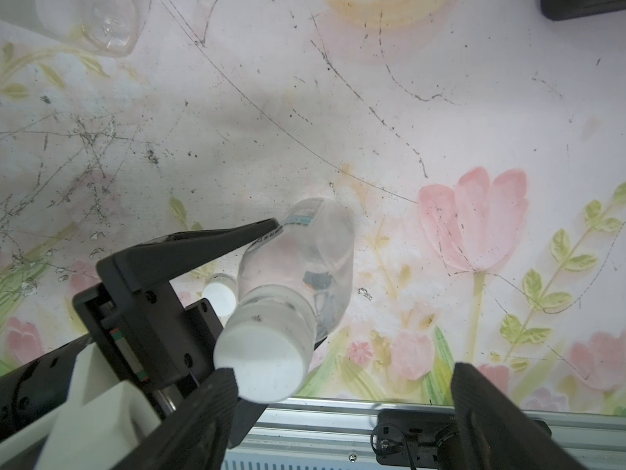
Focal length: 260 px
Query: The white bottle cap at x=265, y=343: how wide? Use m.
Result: About 0.038 metres.
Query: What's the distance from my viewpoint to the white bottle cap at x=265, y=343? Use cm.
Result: About 10.7 centimetres.
